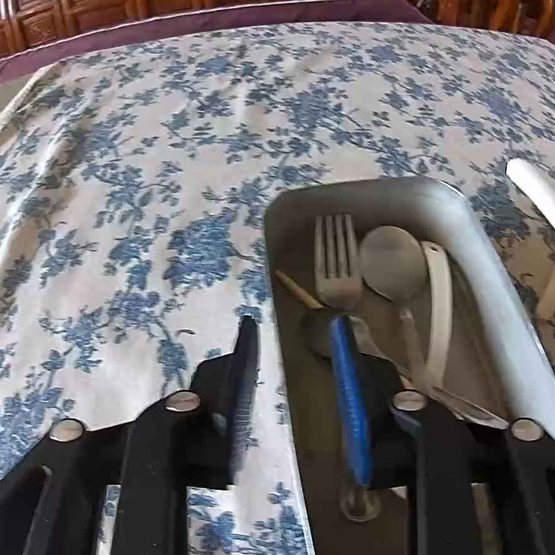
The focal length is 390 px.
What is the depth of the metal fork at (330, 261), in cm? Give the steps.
Physical span ≈ 2.8 cm
Edges: (314, 261), (359, 261)
Apparent span = 359 - 314 = 45 px
Distance = focal length · physical span / apparent span = 390 · 2.8 / 45 = 24.3 cm
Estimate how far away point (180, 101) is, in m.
0.408
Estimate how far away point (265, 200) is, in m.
0.298
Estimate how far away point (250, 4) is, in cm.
107.5
